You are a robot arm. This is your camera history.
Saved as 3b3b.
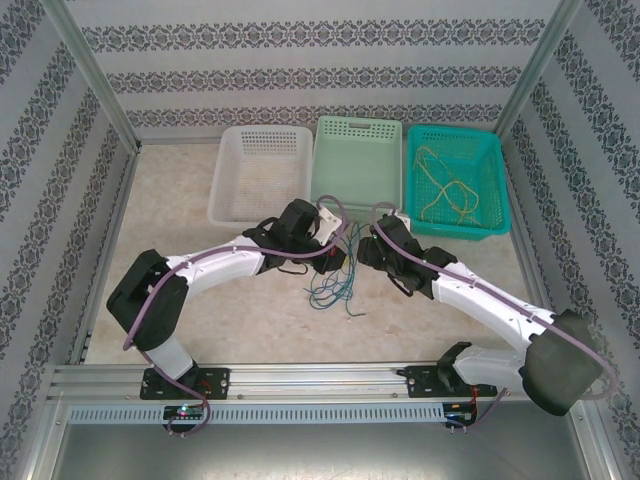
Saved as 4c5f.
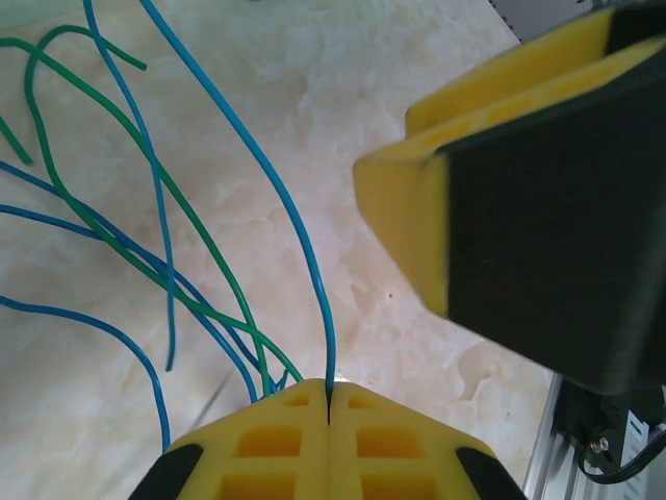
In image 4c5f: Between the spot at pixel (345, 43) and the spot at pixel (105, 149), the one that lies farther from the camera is the spot at pixel (345, 43).
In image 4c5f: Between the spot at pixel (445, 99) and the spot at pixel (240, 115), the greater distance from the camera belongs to the spot at pixel (240, 115).
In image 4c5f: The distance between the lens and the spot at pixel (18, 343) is 160 mm.
